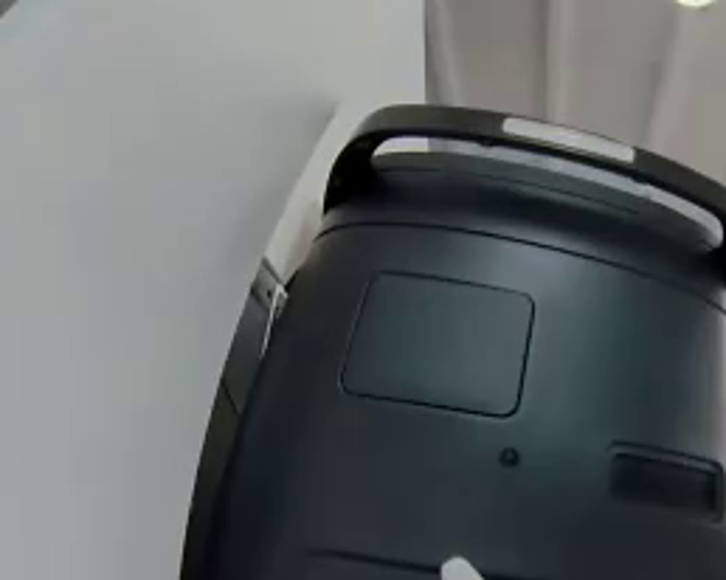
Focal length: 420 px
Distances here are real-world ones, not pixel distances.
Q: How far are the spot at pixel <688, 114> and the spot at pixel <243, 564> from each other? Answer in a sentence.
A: The distance from the spot at pixel <688, 114> to the spot at pixel <243, 564> is 607.2 cm.
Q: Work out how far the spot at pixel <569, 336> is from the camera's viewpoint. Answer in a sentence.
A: From the viewpoint of this photo, the spot at pixel <569, 336> is 34.6 cm away.
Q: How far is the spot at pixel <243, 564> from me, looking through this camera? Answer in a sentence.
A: Seen from the camera, the spot at pixel <243, 564> lies at a depth of 33.3 cm.
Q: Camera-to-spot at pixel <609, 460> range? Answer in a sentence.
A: From where the picture was taken, the spot at pixel <609, 460> is about 28.1 cm away.
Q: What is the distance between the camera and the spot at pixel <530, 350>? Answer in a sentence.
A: The spot at pixel <530, 350> appears at a camera distance of 34.6 cm.
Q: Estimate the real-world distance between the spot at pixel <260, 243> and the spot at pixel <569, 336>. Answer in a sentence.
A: The estimated distance from the spot at pixel <569, 336> to the spot at pixel <260, 243> is 27.0 cm.
